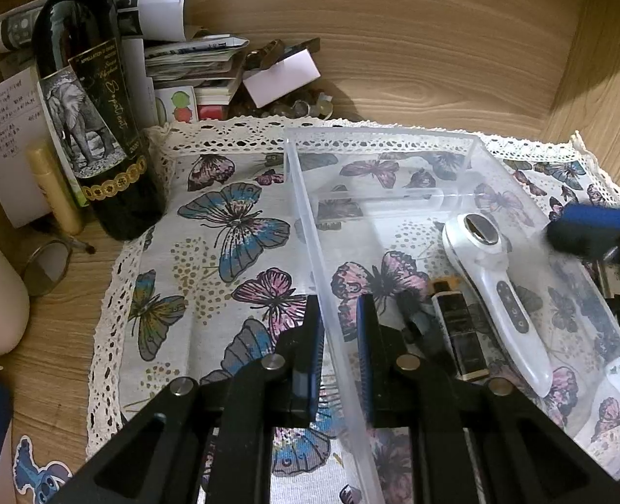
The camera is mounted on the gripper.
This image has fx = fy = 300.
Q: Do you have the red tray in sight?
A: No.
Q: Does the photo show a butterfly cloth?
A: Yes.
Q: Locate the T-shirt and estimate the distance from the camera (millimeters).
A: Not in this picture.
